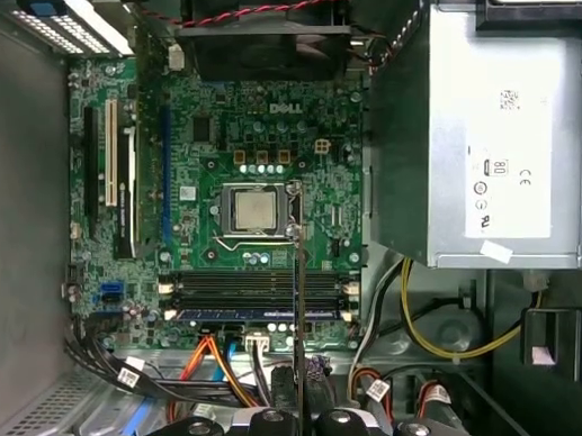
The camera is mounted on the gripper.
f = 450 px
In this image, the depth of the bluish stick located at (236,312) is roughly 14.0 inches.
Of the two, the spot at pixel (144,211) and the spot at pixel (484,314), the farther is the spot at pixel (484,314).
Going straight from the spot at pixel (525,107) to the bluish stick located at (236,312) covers 9.6 inches.
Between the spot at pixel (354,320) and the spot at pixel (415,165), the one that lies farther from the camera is the spot at pixel (354,320).
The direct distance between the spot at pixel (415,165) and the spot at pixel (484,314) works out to 7.7 inches.
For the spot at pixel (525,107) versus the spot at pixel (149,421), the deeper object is the spot at pixel (149,421).
